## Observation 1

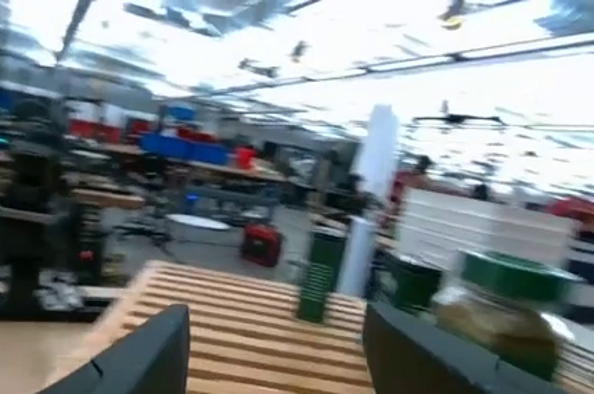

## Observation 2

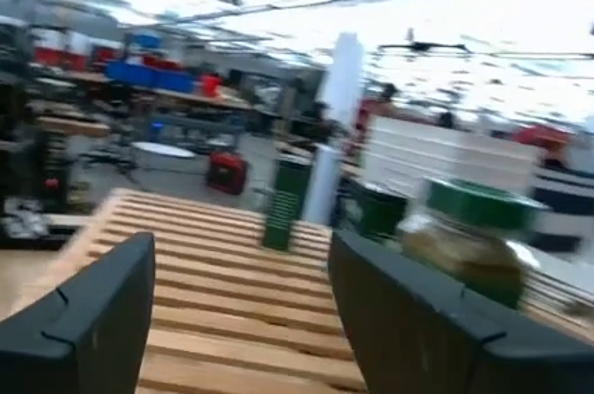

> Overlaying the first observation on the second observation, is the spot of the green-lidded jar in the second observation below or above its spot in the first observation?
Above
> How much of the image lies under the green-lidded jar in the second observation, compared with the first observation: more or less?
More
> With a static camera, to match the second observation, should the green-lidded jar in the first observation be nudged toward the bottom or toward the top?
Toward the top
